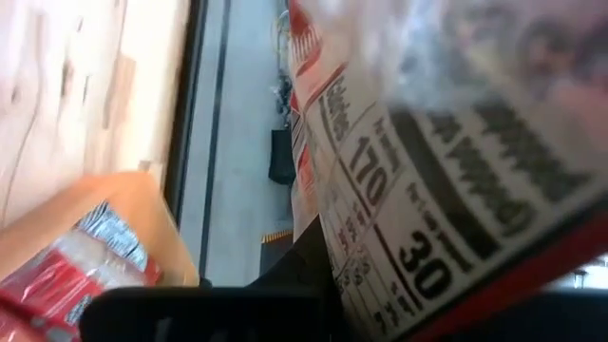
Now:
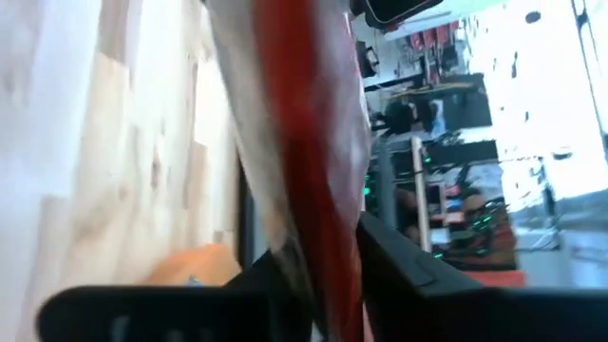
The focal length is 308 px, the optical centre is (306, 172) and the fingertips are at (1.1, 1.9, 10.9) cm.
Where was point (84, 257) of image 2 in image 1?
out of view
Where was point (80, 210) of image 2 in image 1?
out of view
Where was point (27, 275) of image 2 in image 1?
out of view
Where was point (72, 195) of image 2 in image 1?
out of view
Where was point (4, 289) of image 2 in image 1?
out of view
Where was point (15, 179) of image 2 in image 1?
out of view
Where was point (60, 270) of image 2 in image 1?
out of view
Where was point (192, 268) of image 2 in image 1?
[111, 195]
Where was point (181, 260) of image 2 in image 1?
[97, 185]
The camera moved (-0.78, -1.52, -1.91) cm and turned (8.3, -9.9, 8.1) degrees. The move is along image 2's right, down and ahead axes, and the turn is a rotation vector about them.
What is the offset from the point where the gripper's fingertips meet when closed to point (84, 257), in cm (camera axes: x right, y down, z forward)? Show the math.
Match in image 1: out of view, so can't triangulate
Depth ≈ 27.0 cm
Right of the camera ≈ -19.8 cm
Down from the camera ≈ 7.6 cm
From the fingertips = (right, down, depth) − fingertips = (-19.8, 7.6, 27.0) − (1.1, 1.9, 10.9) = (-20.9, 5.7, 16.1) cm
If I closed now, would that point be between the fingertips? no
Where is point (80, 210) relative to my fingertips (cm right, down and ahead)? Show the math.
Match in image 1: out of view, so can't triangulate
Depth ≈ 27.2 cm
Right of the camera ≈ -20.3 cm
Down from the camera ≈ 3.4 cm
From the fingertips = (right, down, depth) − fingertips = (-20.3, 3.4, 27.2) − (1.1, 1.9, 10.9) = (-21.4, 1.5, 16.3) cm
If I closed now, would that point be between the fingertips? no
